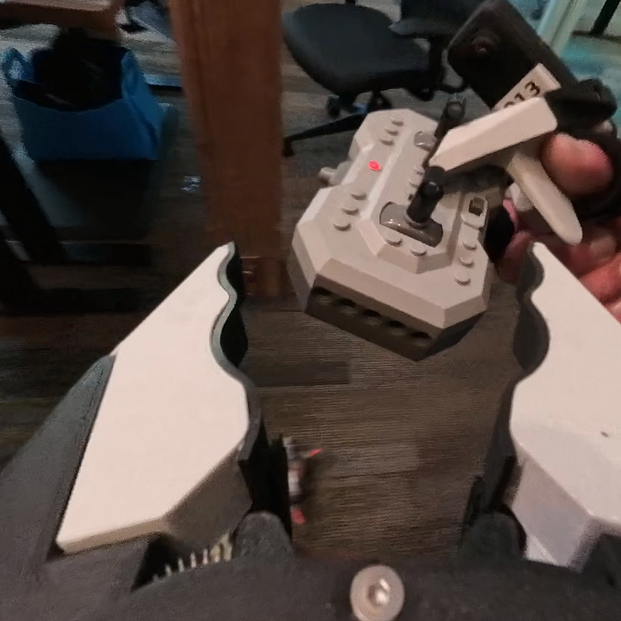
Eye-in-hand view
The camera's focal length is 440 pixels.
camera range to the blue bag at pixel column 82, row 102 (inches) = 63.3
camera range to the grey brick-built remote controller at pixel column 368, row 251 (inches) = 5.1
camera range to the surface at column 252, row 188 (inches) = 41.9
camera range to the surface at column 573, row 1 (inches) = 65.6
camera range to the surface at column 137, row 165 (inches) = 67.8
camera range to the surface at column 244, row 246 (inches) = 48.2
